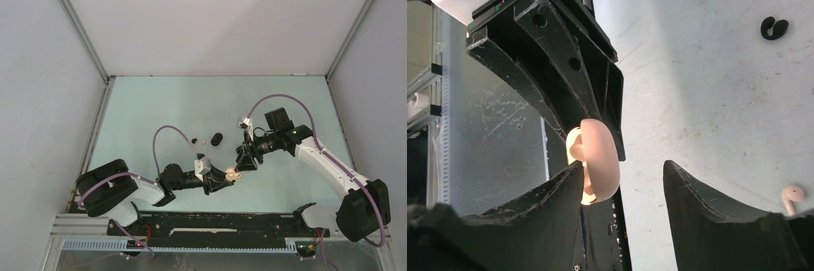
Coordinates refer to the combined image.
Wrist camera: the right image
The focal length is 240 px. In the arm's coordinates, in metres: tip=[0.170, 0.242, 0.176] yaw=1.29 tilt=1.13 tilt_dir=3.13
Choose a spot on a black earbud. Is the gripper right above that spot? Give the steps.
Black earbud: pixel (774, 27)
Spot straight below the gripper: (695, 171)
Gap right in the image ≈ 0.098 m
Gap up in the image ≈ 0.151 m
Image right, in the arm's axes = (cos(yaw), sin(yaw)) = (cos(1.29), sin(1.29)) = (0.277, 0.961)
Image up, in the arm's axes = (-sin(yaw), cos(yaw)) = (-0.961, 0.277)
Move = gap right × image right + gap up × image up = 0.098 × (0.277, 0.961) + 0.151 × (-0.961, 0.277) = (-0.118, 0.136) m
Goal = tip + move = (0.170, 0.242) + (-0.118, 0.136) = (0.052, 0.378) m
Distance to move = √((-0.118)² + 0.136²) = 0.180 m
Lined up (within 0.02 m)? 0.180 ≥ 0.02, so no
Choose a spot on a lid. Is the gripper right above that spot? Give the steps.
Lid: pixel (601, 158)
Spot straight below the gripper: (695, 171)
Gap right in the image ≈ -0.013 m
Gap up in the image ≈ 0.005 m
Image right, in the arm's axes = (cos(yaw), sin(yaw)) = (cos(1.29), sin(1.29)) = (0.277, 0.961)
Image up, in the arm's axes = (-sin(yaw), cos(yaw)) = (-0.961, 0.277)
Move = gap right × image right + gap up × image up = -0.013 × (0.277, 0.961) + 0.005 × (-0.961, 0.277) = (-0.008, -0.011) m
Goal = tip + move = (0.170, 0.242) + (-0.008, -0.011) = (0.162, 0.231) m
Distance to move = √((-0.008)² + (-0.011)²) = 0.014 m
Lined up (within 0.02 m)? 0.014 < 0.02, so yes
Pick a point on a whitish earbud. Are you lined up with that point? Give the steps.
Whitish earbud: pixel (792, 194)
Spot straight below the gripper: (695, 171)
Gap right in the image ≈ 0.095 m
Gap up in the image ≈ -0.026 m
Image right, in the arm's axes = (cos(yaw), sin(yaw)) = (cos(1.29), sin(1.29)) = (0.277, 0.961)
Image up, in the arm's axes = (-sin(yaw), cos(yaw)) = (-0.961, 0.277)
Move = gap right × image right + gap up × image up = 0.095 × (0.277, 0.961) + (-0.026) × (-0.961, 0.277) = (0.051, 0.084) m
Goal = tip + move = (0.170, 0.242) + (0.051, 0.084) = (0.221, 0.326) m
Distance to move = √(0.051² + 0.084²) = 0.098 m
Lined up (within 0.02 m)? 0.098 ≥ 0.02, so no
